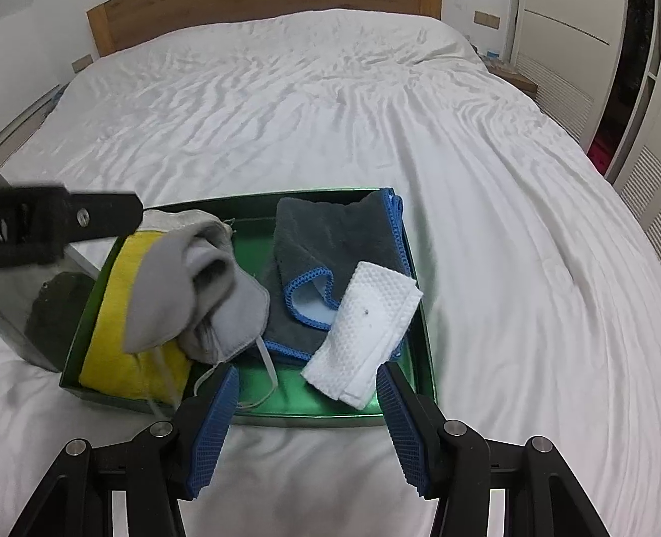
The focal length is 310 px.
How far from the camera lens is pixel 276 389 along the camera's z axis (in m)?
0.200

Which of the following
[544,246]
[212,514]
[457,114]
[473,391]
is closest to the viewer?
[212,514]

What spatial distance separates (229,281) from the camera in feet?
0.619

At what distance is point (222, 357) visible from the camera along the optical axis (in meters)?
0.189

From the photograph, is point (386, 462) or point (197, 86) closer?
point (386, 462)

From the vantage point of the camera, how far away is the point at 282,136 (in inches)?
15.94

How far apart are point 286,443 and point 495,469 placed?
0.148 m

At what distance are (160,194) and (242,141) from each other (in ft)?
0.454

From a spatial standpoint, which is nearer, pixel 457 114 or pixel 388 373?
pixel 388 373

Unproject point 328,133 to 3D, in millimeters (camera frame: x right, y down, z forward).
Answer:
(-1, -189, 408)

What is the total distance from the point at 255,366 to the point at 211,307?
0.189 feet

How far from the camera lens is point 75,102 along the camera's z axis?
74.0 cm

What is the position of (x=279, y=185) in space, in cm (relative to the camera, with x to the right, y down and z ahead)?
(-5.5, -9.2, 33.5)

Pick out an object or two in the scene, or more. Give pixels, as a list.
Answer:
- yellow cloth [121, 327]

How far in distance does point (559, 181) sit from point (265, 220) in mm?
397

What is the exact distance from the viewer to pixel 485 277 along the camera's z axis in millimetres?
248

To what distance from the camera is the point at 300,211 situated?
9.91 inches

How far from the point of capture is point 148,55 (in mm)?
806
